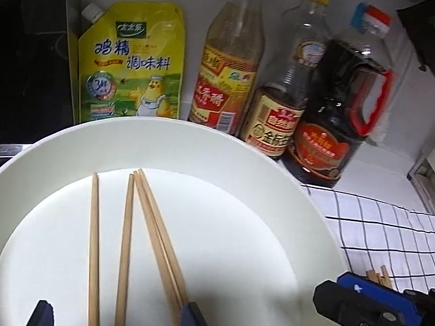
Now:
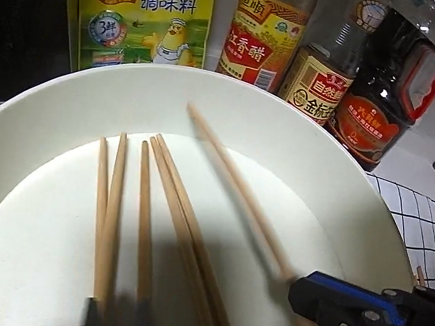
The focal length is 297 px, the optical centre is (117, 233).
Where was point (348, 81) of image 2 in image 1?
[298, 112]
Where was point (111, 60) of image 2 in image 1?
[104, 110]
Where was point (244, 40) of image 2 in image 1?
[207, 89]
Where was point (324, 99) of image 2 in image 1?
[279, 130]
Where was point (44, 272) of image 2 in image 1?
[55, 273]
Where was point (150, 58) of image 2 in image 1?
[135, 108]
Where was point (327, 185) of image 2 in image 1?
[276, 200]
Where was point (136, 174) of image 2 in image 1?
[122, 203]
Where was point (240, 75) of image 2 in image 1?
[206, 118]
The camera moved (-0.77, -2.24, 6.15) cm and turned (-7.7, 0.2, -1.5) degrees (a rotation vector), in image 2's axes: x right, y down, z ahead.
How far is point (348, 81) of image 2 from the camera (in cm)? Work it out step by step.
In image 1: (298, 112)
Lens distortion: too large to triangulate
Depth: about 18.9 cm
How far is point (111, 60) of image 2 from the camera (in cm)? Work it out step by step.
In image 1: (104, 110)
Lens distortion: too large to triangulate
Depth: about 25.0 cm
